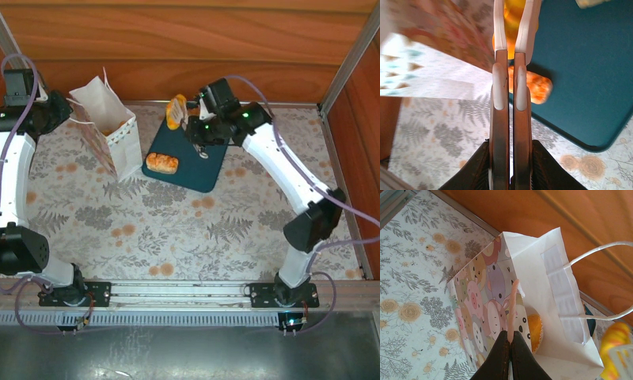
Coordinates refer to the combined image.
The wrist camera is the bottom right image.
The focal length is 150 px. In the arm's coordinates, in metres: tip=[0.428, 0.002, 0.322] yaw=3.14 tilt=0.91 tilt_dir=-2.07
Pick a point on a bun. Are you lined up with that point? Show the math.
Bun: at (535, 327)
Where the gripper would land if lowered vertically: (437, 334)
Error right in the image ≈ 0.139 m
Error up in the image ≈ 0.013 m
Image right, in the arm's axes = (cos(yaw), sin(yaw)) = (cos(3.14), sin(3.14)) = (-1.000, 0.002)
Image up, in the arm's axes = (-sin(yaw), cos(yaw)) = (-0.002, -1.000)
Move = error right × image right + error up × image up = 0.139 × (-1.000, 0.002) + 0.013 × (-0.002, -1.000) = (-0.139, -0.013) m
Goal = tip + move = (0.428, 0.002) + (-0.139, -0.013) = (0.289, -0.011) m
Length of the move = √((-0.139)² + (-0.013)²) = 0.140 m
Lined up (within 0.02 m)? 0.140 ≥ 0.02, so no
